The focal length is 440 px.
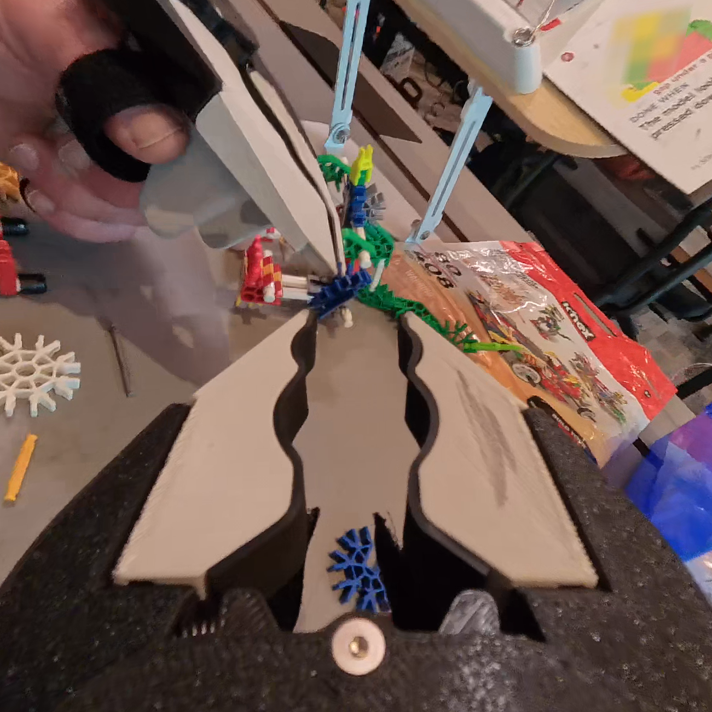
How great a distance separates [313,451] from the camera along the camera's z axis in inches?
9.15

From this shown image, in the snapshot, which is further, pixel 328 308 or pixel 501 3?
pixel 501 3

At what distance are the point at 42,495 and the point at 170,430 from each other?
0.384ft

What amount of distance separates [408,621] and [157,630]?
171 mm

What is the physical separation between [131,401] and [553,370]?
334 millimetres

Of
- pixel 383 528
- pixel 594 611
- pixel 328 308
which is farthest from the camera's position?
pixel 383 528

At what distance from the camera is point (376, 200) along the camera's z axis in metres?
0.252

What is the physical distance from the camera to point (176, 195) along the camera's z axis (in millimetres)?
160

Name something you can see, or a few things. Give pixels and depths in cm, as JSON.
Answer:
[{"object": "table", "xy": [357, 431], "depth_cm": 25.4}, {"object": "white connector", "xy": [21, 371], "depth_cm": 18.5}, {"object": "red bag", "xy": [547, 323], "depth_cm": 44.1}]

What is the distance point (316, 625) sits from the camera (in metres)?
0.181

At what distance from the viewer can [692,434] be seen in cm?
33.4

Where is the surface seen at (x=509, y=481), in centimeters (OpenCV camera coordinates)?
(2.7, 2.2, 7.7)

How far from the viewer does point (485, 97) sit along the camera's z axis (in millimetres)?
285

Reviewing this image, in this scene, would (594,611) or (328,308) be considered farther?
(328,308)

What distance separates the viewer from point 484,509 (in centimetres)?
7.2

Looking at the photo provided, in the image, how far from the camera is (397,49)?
2664 millimetres

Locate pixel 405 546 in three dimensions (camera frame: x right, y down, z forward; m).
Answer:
(0.009, 0.035, 0.080)

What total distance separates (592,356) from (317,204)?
408 mm
